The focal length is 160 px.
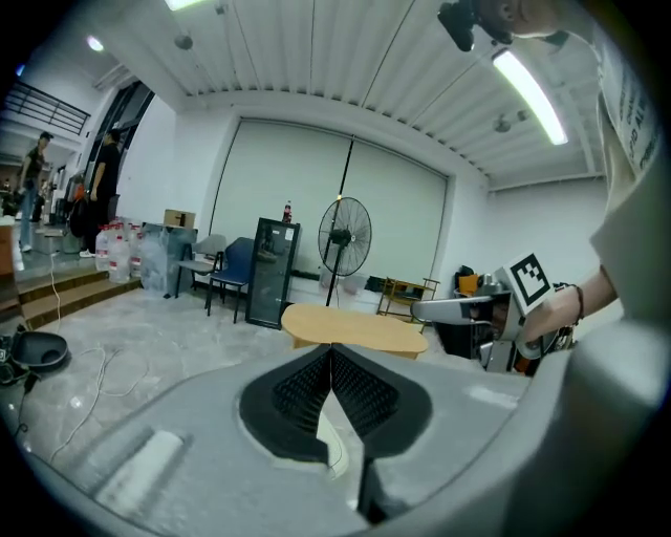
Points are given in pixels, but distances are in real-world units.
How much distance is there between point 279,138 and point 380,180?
1588 mm

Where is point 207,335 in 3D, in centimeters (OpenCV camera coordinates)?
(-105.4, 58.9, 108.6)

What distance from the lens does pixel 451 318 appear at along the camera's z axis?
152 millimetres

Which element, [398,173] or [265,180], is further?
[398,173]

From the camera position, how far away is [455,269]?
2260mm

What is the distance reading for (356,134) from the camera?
191.9 centimetres

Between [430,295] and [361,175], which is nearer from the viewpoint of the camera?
[361,175]

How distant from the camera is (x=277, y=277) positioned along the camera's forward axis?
1433 millimetres

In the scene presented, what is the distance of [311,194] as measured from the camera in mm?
2035

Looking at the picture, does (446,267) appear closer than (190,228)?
No

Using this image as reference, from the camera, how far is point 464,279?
6.670 feet

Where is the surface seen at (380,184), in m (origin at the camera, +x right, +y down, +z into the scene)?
(0.723, -1.211, 2.129)

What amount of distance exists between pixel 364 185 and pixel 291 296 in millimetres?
1841

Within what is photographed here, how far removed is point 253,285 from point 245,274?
0.32 meters

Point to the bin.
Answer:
[327,442]

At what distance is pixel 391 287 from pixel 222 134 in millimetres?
3219

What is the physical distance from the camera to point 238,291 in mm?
1384

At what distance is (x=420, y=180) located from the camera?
219.8 centimetres
